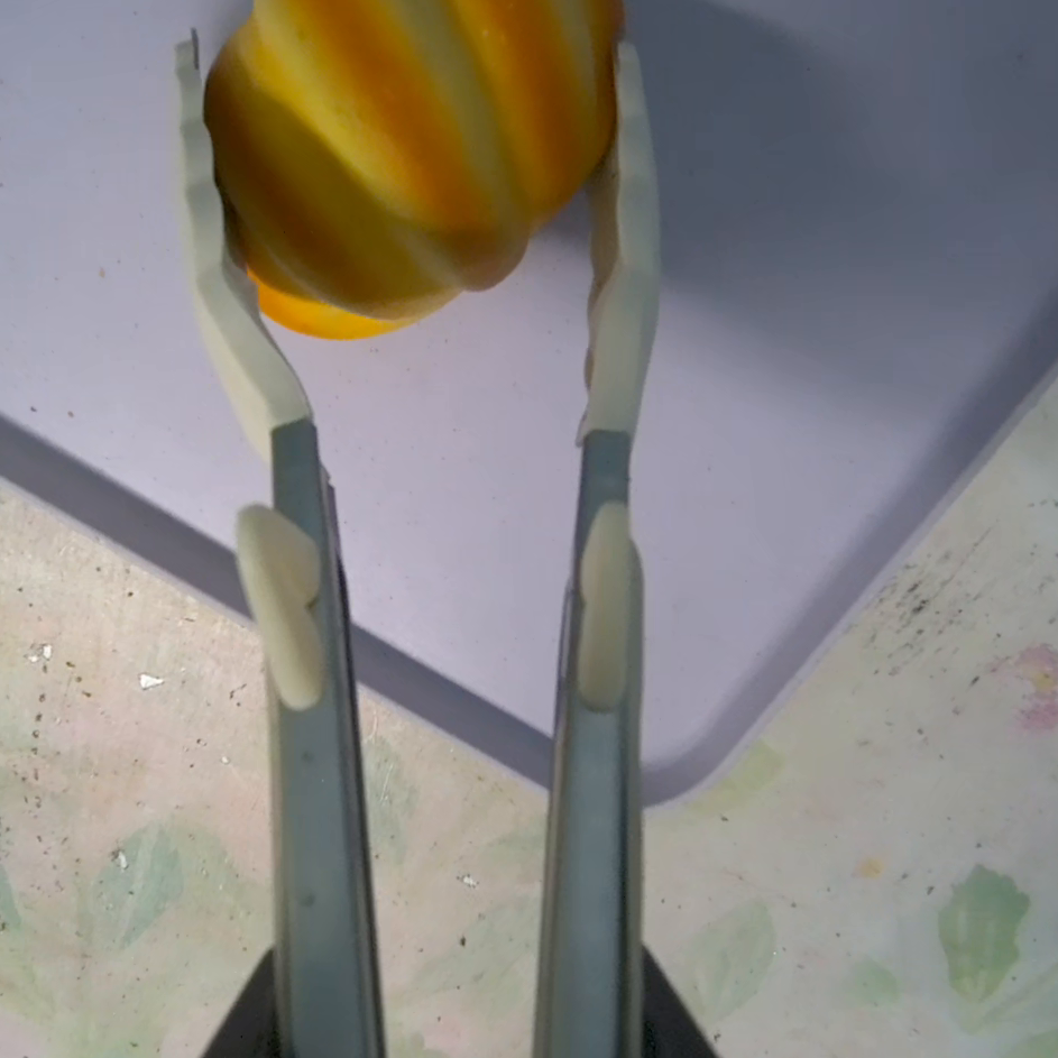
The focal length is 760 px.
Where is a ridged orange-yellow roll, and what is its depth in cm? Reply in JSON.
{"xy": [407, 100], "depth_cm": 11.2}
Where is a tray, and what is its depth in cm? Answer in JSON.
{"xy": [968, 53], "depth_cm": 16.1}
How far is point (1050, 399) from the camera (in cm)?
18.8
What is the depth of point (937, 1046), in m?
0.261
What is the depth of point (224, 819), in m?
0.235
